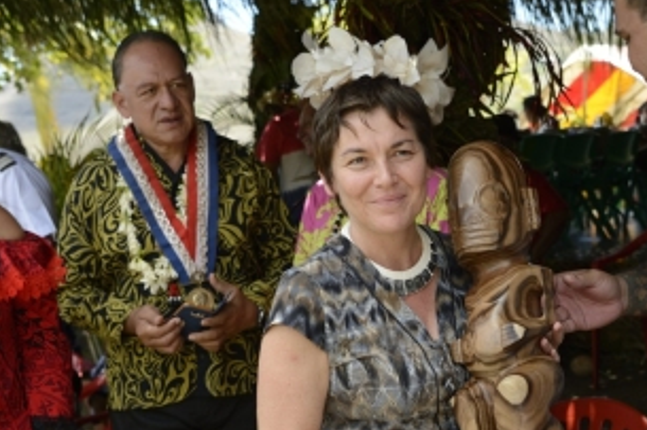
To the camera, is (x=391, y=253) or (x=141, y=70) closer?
(x=391, y=253)

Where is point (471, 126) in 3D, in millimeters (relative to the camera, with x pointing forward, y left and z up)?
(3871, -475, 284)

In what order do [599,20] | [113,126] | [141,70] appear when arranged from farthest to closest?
1. [113,126]
2. [599,20]
3. [141,70]

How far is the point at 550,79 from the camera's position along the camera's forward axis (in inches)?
159

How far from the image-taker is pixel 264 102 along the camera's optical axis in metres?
8.38

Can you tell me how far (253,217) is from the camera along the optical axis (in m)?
3.74

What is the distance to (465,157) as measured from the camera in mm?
2129

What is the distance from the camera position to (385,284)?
7.06 feet

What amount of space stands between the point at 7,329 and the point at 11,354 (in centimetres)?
7

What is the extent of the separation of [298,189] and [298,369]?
4.12 m

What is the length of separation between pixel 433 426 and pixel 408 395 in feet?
0.28

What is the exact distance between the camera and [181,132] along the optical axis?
3.70m

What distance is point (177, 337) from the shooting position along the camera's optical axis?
348 cm

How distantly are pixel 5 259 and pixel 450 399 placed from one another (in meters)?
1.56

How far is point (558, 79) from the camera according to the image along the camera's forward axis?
13.3ft

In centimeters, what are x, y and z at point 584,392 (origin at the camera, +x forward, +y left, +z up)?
(727, -159, -109)

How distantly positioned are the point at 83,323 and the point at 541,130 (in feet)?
28.8

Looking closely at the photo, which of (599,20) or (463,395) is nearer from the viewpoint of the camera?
(463,395)

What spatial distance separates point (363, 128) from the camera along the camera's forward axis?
7.09 feet

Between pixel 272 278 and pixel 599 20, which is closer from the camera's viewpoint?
pixel 272 278

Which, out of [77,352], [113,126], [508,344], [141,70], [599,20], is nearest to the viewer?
[508,344]

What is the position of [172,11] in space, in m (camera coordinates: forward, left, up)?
(7.54, 0.93, 1.25)

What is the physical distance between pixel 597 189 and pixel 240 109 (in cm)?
361
